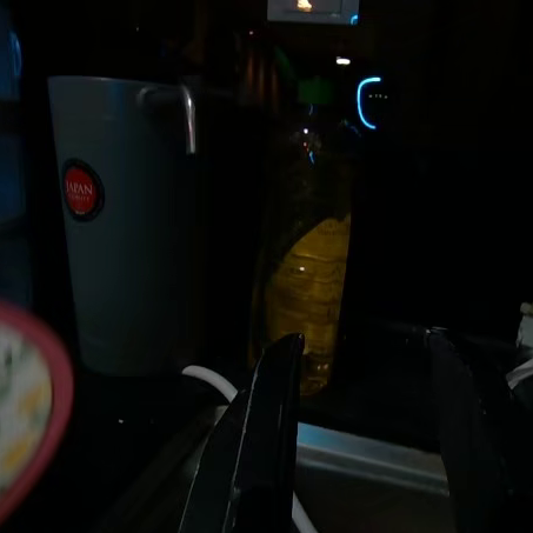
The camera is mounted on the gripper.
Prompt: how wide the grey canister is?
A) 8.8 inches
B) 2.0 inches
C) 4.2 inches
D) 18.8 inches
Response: C) 4.2 inches

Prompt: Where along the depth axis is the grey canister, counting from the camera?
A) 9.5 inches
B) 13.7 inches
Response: B) 13.7 inches

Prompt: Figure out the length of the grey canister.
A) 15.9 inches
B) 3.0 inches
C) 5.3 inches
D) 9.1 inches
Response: D) 9.1 inches

